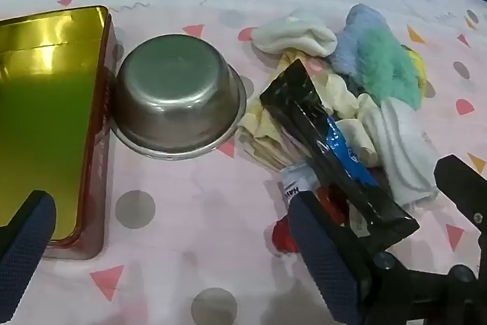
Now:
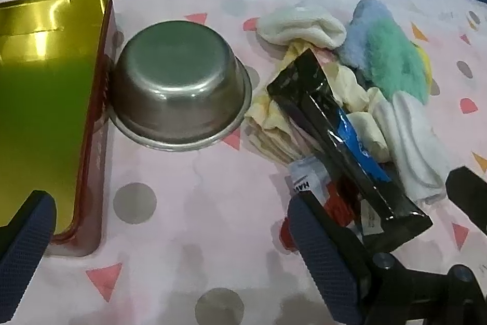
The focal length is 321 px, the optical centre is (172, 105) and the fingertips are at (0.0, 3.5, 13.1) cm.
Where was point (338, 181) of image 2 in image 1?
[328, 186]
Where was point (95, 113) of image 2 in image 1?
[96, 125]
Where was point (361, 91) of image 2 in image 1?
[351, 98]
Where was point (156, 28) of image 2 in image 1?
[154, 42]
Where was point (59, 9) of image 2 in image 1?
[62, 25]
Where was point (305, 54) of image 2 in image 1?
[294, 64]
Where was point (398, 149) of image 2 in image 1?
[387, 154]
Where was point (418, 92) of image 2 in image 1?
[409, 96]
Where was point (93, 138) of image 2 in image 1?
[94, 149]
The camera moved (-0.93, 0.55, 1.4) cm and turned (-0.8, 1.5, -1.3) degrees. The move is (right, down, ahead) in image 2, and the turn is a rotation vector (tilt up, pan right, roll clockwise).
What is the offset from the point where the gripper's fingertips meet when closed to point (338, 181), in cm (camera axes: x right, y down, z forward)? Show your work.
In image 1: (328, 186)
Lens distortion: too large to triangulate
Depth ~ 19.4 cm
Right of the camera ~ 11.4 cm
Down from the camera ~ 5.2 cm
Offset = (right, down, depth) - fingertips = (11.4, 5.2, 19.4) - (0.0, 3.5, 13.1) = (11.4, 1.7, 6.3) cm
If I closed now, would that point be between the fingertips? no
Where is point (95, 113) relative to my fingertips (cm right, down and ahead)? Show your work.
In image 1: (96, 125)
Lens distortion: small
With the camera's turn undone = (96, 125) rotated by (0.8, -1.5, 1.3) degrees = (87, 119)
Disparity in x = 87 - 95 = -8 px, too small to triangulate
Depth ~ 22.0 cm
Right of the camera = (x - centre x) * depth / focal length = (95 - 172) * 22.0 / 321 = -5.3 cm
Down from the camera = (y - centre y) * depth / focal length = (113 - 105) * 22.0 / 321 = 0.5 cm
Offset = (right, down, depth) - fingertips = (-5.3, 0.5, 22.0) - (0.0, 3.5, 13.1) = (-5.3, -3.0, 8.9) cm
If I closed now, would that point be between the fingertips? no
